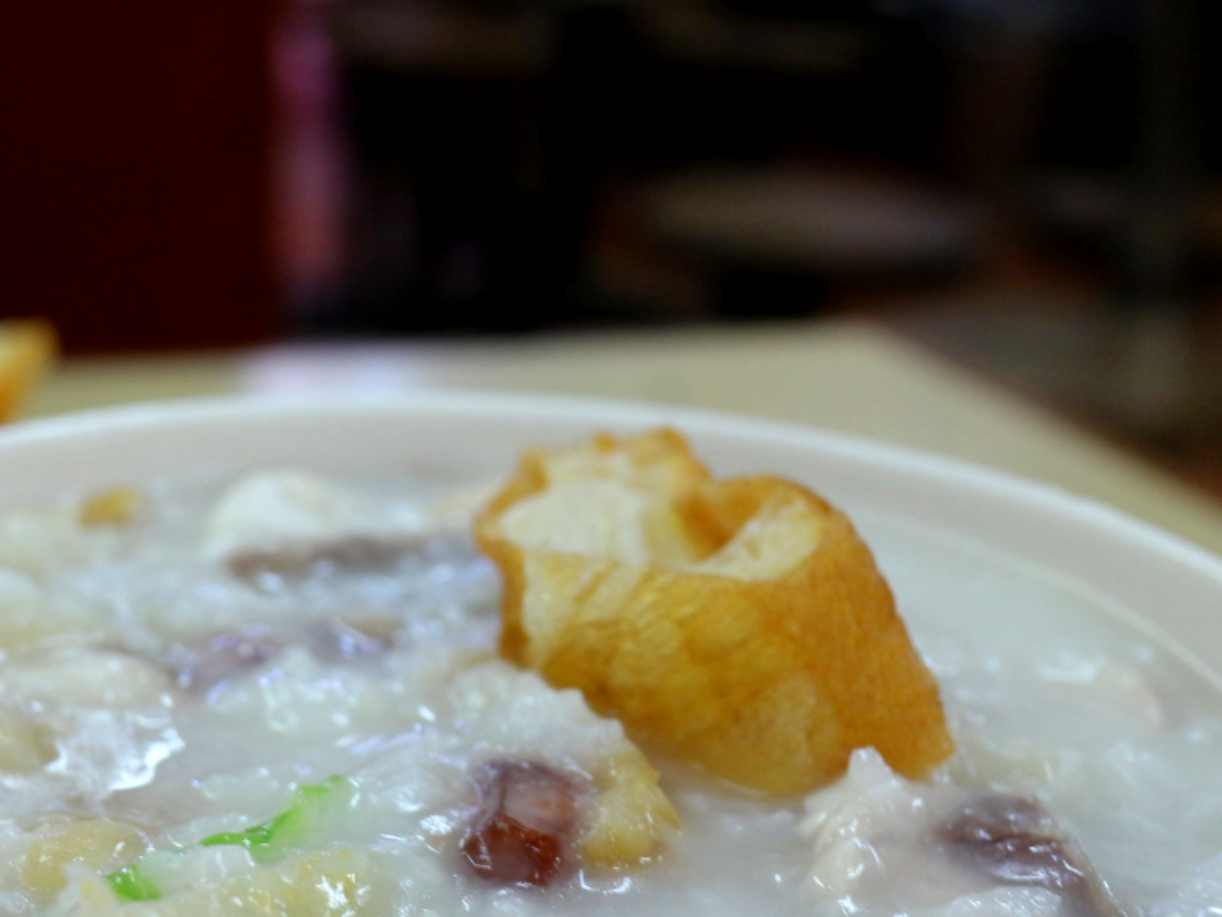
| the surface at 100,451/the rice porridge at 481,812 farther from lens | surface at 100,451 |
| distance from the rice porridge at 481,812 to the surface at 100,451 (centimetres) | 10.0 |
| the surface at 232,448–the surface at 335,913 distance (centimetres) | 11.9 |
